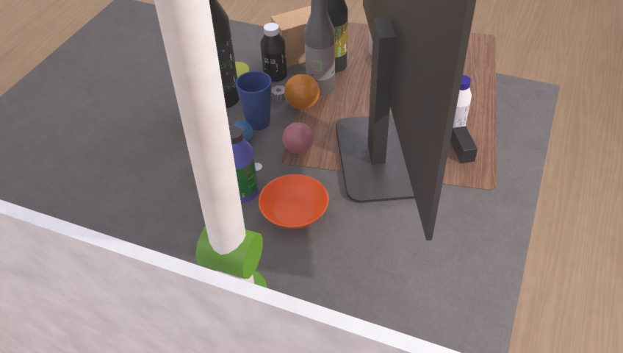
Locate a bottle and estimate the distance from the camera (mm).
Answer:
(273, 53), 1252 mm

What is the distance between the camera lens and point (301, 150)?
1119mm

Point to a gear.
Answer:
(278,93)

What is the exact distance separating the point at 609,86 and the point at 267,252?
6.511 feet

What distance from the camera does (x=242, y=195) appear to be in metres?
1.054

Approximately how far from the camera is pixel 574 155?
217.1 centimetres

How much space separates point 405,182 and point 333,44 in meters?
0.321

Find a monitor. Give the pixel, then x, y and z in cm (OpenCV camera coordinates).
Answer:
(416,101), at (14.1, -10.0, 81.1)

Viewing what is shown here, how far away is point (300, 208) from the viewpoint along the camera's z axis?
1049 millimetres

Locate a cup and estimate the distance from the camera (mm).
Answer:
[255, 101], 1135 mm

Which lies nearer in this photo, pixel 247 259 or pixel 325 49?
pixel 247 259

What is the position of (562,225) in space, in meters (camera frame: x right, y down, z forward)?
(0.810, 0.158, 1.953)

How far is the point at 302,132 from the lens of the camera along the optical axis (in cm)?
110.8

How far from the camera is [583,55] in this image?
2.584 metres

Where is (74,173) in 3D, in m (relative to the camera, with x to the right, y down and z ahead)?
(-0.443, -0.006, 1.132)

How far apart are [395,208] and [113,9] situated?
0.937 meters

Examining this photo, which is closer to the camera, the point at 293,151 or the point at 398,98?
the point at 398,98

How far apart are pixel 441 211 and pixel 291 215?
259mm

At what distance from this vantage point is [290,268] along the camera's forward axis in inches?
38.09

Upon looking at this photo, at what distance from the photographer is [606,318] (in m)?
1.719

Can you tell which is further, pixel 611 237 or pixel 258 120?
pixel 611 237
